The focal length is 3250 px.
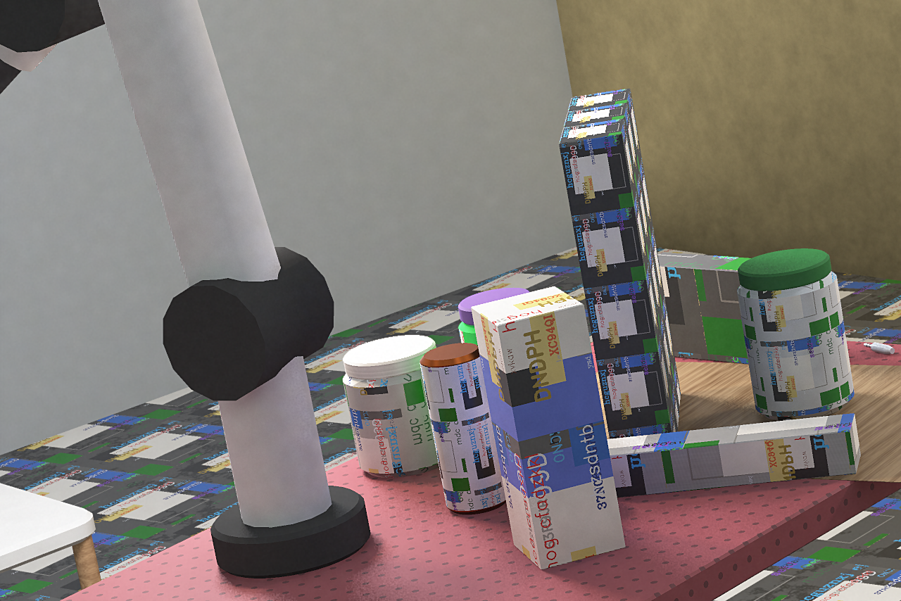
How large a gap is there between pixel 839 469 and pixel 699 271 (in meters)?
0.398

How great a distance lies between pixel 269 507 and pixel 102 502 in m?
3.287

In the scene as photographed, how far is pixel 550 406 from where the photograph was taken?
248.0 centimetres

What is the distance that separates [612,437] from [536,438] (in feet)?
0.792

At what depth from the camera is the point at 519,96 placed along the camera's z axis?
6930 millimetres

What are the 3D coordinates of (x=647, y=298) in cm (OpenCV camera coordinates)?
(16.2, -0.2, 267.8)

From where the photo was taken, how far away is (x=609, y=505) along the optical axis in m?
2.509

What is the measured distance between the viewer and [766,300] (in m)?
2.725

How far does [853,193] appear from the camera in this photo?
6.377 metres

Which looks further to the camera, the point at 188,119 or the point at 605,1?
the point at 605,1

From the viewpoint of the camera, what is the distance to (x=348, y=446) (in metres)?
5.917

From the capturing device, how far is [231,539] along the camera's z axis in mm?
2606

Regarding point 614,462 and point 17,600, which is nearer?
point 614,462

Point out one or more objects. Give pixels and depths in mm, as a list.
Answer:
- box (735, 455): 2608 mm

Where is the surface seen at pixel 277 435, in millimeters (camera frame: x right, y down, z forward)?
(-138, 108, 2592)

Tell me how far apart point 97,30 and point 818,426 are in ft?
12.709

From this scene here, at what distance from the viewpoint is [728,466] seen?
2612 mm

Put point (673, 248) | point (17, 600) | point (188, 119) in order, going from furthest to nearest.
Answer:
point (673, 248), point (17, 600), point (188, 119)
